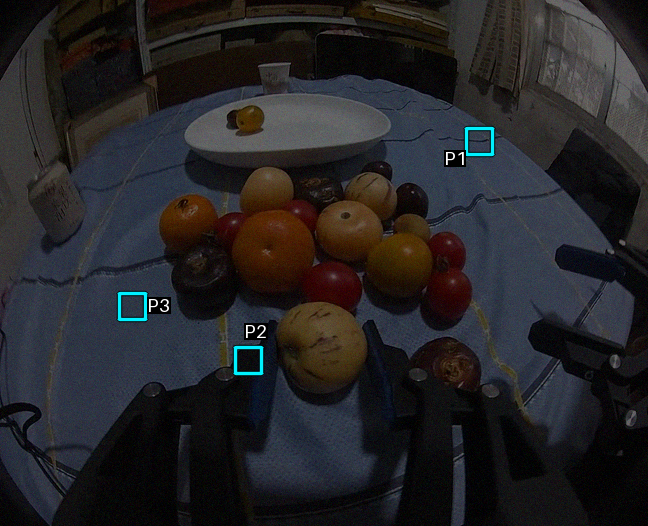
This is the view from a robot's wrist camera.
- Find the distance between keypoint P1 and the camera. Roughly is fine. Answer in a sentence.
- The camera depth at keypoint P1 is 35 centimeters.
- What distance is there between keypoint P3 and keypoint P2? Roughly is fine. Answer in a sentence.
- A string stretched from keypoint P3 to keypoint P2 would measure 11 centimeters.
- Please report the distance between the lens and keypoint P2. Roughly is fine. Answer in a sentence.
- Measured from the camera, keypoint P2 is 9 centimeters away.
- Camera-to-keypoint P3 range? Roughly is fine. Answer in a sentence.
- The camera is separated from keypoint P3 by 14 centimeters.
